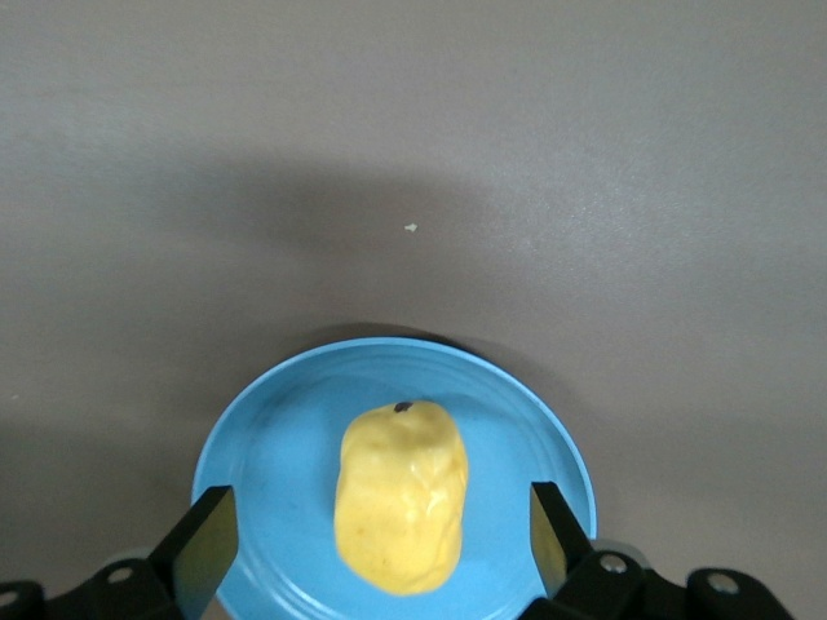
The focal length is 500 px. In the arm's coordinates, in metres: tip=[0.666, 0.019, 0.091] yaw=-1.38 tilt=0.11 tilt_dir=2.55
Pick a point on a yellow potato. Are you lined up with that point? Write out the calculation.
Yellow potato: pixel (402, 496)
Going straight down, the gripper lands at: (402, 415)
Error right in the picture: about 0.001 m
Error up in the picture: about -0.029 m
Picture right, in the arm's axes = (cos(yaw), sin(yaw)) = (cos(-1.38), sin(-1.38)) = (0.190, -0.982)
Picture up, in the arm's axes = (-sin(yaw), cos(yaw)) = (0.982, 0.190)
Move = error right * picture right + error up * picture up = 0.001 * (0.190, -0.982) + (-0.029) * (0.982, 0.190) = (-0.028, -0.006) m
Goal = tip + move = (0.666, 0.019) + (-0.028, -0.006) = (0.638, 0.013) m
Length of the move = sqrt((-0.028)^2 + (-0.006)^2) = 0.029 m
Lined up (within 0.02 m)? 0.029 >= 0.02, so no
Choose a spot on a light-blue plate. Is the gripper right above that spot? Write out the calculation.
Light-blue plate: pixel (273, 441)
Going straight down, the gripper lands at: (402, 415)
Error right in the picture: about -0.070 m
Error up in the picture: about -0.025 m
Picture right, in the arm's axes = (cos(yaw), sin(yaw)) = (cos(-1.38), sin(-1.38)) = (0.190, -0.982)
Picture up, in the arm's axes = (-sin(yaw), cos(yaw)) = (0.982, 0.190)
Move = error right * picture right + error up * picture up = -0.070 * (0.190, -0.982) + (-0.025) * (0.982, 0.190) = (-0.038, 0.064) m
Goal = tip + move = (0.666, 0.019) + (-0.038, 0.064) = (0.628, 0.083) m
Length of the move = sqrt((-0.038)^2 + 0.064^2) = 0.074 m
Lined up (within 0.02 m)? 0.074 >= 0.02, so no
